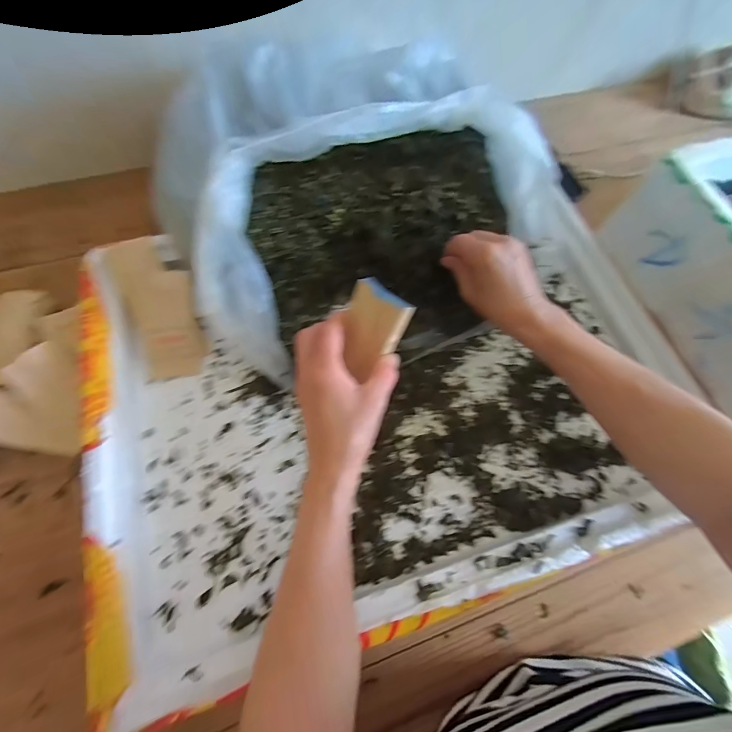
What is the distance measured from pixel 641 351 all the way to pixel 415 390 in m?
0.262

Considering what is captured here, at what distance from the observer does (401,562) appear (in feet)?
1.064

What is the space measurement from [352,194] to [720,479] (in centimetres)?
41.0

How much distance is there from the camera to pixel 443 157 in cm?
42.5

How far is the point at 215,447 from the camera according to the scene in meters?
0.354

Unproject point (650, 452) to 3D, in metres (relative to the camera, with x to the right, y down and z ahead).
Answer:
(0.219, 0.066, 0.270)

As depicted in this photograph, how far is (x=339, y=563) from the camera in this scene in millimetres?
259

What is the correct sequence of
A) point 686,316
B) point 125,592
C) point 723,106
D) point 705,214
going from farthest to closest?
point 723,106
point 686,316
point 705,214
point 125,592

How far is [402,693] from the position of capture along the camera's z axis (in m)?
0.302

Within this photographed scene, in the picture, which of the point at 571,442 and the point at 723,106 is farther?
the point at 723,106

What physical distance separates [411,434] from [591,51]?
0.712 meters

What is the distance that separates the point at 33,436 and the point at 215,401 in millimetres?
182

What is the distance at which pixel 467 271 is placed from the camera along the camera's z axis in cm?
34.0

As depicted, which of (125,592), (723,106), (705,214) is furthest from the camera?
(723,106)

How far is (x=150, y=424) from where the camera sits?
14.00 inches

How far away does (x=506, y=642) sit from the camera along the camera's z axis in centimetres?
31.8

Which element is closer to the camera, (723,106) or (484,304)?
(484,304)

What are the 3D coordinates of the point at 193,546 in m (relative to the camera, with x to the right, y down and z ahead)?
(-0.157, 0.164, 0.320)

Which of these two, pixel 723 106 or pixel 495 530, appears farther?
pixel 723 106

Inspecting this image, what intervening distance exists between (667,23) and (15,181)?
99.0cm

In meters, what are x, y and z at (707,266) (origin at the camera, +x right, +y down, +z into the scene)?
(0.329, -0.096, 0.338)

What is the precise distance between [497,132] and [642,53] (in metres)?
0.431

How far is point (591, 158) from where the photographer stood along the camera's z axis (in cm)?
69.6
